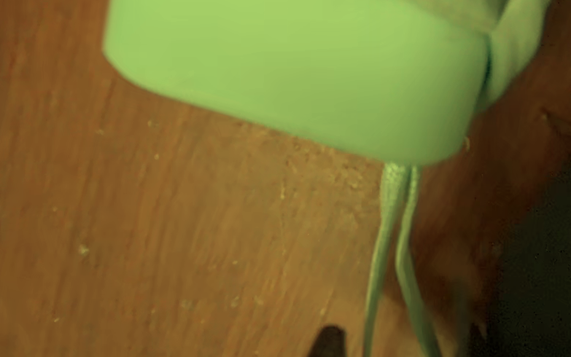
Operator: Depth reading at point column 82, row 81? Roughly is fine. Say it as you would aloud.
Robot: thirteen centimetres
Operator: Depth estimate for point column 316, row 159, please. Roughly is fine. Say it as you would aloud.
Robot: eleven centimetres
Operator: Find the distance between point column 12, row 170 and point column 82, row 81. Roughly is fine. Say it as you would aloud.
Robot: four centimetres
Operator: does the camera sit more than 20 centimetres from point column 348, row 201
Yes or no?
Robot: no
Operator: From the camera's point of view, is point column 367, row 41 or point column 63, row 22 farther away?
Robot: point column 63, row 22
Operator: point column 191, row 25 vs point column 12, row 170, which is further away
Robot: point column 12, row 170
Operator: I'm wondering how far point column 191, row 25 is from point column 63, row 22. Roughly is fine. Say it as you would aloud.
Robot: eight centimetres
